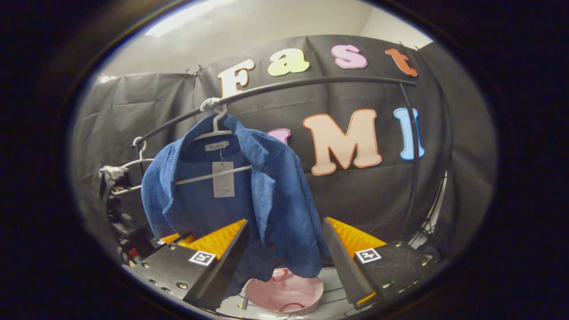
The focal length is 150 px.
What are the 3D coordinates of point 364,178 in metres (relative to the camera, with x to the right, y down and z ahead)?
(0.380, 0.082, 0.607)

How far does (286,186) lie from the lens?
34.4 cm

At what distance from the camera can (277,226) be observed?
13.13 inches

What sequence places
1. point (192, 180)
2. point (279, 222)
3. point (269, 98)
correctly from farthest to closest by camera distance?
point (269, 98) → point (279, 222) → point (192, 180)

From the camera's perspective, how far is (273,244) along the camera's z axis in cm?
33.5

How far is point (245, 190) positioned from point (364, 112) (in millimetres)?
622

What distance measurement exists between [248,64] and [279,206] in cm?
94.2

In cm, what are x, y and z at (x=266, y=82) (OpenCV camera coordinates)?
(-10.8, -51.1, 66.4)

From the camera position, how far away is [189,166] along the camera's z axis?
24.1cm

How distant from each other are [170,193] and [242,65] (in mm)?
957

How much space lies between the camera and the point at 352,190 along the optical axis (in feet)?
2.059

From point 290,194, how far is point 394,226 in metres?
0.756

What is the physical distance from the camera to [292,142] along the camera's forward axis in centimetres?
65.7

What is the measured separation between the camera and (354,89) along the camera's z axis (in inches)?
21.65

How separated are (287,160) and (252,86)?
62.0cm

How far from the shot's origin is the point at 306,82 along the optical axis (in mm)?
244

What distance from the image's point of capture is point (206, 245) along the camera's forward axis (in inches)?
3.17

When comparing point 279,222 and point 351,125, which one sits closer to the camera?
point 279,222

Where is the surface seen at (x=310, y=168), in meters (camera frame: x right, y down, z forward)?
(0.115, 0.028, 0.657)

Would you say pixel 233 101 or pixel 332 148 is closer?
pixel 233 101

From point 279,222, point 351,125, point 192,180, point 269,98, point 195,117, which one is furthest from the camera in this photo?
point 195,117

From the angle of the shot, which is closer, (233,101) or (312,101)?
(233,101)

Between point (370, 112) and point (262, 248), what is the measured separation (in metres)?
0.746
